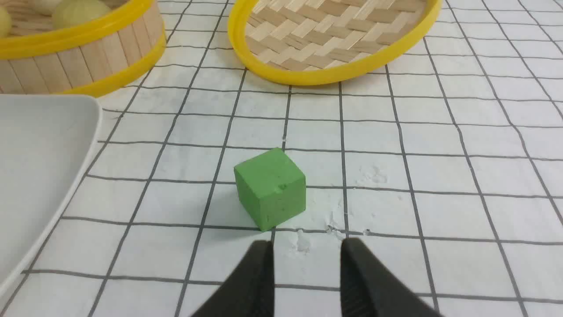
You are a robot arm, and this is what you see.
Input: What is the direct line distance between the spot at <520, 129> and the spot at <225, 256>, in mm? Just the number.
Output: 245
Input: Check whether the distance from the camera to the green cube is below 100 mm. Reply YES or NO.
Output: NO.
